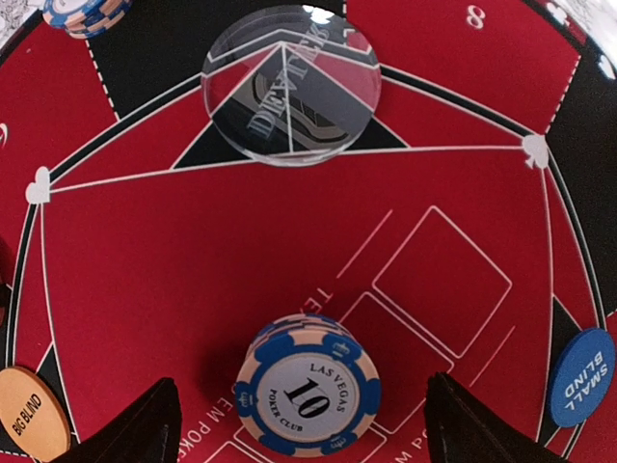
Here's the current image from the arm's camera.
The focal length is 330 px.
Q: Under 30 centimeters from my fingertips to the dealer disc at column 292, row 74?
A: yes
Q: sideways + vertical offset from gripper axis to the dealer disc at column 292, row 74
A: left 0.4 centimeters; up 8.9 centimeters
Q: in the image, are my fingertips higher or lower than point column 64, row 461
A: higher
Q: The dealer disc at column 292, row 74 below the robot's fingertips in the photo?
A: no
